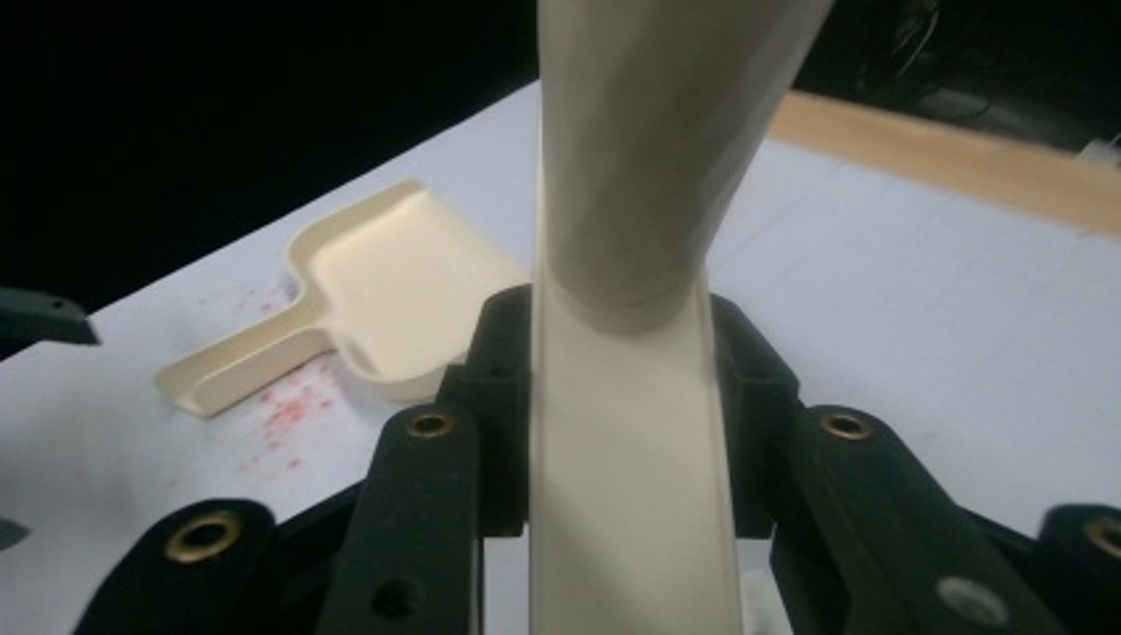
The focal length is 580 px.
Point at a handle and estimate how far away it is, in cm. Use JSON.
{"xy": [220, 374], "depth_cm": 26.8}
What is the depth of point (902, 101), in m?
1.510
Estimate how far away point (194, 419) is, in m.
0.282
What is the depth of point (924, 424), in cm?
21.4
